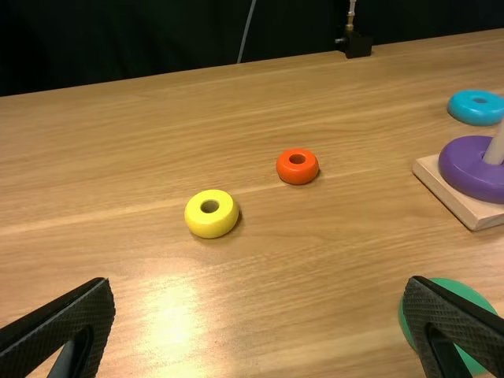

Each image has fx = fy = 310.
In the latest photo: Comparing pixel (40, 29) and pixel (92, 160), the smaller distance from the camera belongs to pixel (92, 160).
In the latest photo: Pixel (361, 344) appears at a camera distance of 19.9 cm.
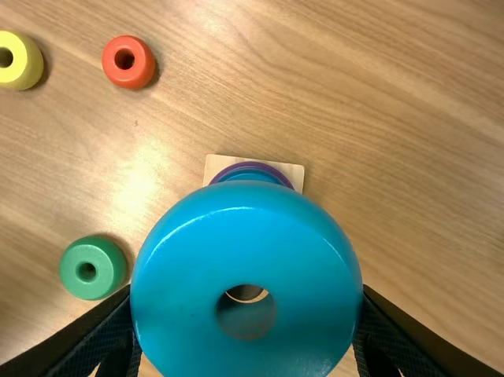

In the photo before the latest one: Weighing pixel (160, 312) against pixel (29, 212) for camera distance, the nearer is pixel (160, 312).
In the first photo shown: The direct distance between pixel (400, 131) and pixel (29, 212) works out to 42.7 cm.
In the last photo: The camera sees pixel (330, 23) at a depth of 26.2 cm.
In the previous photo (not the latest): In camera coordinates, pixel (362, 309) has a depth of 21.6 cm.
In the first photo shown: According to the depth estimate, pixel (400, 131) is 37.5 cm from the camera.
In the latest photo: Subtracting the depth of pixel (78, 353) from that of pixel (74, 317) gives 23.3 cm.
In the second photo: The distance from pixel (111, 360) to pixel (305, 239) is 6.1 cm.
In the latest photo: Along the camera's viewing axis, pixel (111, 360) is 8.1 cm out.
